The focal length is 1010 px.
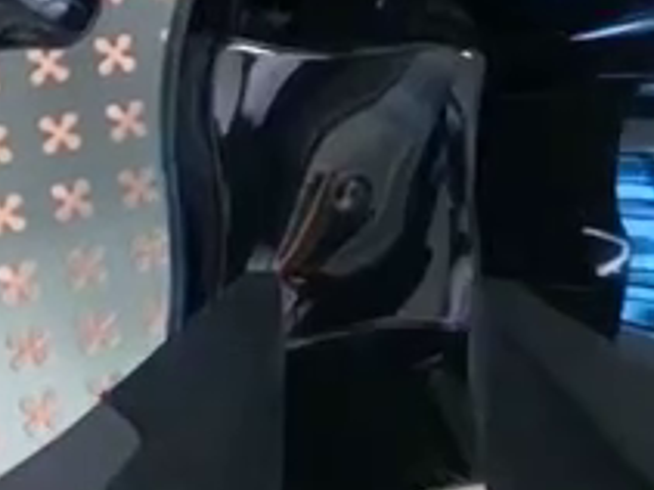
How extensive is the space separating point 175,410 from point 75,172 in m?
0.10

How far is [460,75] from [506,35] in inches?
0.41

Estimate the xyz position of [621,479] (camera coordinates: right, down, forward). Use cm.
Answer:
(2.0, 1.6, 7.1)

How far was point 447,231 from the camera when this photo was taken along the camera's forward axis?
6.90 inches

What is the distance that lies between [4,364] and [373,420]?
0.06m

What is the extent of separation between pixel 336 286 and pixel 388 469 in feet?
0.10

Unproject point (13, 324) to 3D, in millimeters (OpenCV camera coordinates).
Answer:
(-50, 12, 162)

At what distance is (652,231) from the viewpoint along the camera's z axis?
0.546ft

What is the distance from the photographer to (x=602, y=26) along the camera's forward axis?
0.17 meters

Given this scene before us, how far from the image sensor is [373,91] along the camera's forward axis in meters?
0.17

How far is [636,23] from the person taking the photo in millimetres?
164

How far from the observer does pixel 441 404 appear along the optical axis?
0.16 meters

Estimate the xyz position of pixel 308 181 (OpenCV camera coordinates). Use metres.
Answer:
(-0.003, -0.011, 0.165)

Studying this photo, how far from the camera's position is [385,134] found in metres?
0.17

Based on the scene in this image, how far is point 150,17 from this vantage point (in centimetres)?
16.2

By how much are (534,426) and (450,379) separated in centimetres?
8.0

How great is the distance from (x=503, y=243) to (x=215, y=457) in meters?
0.12

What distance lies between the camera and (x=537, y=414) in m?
0.09
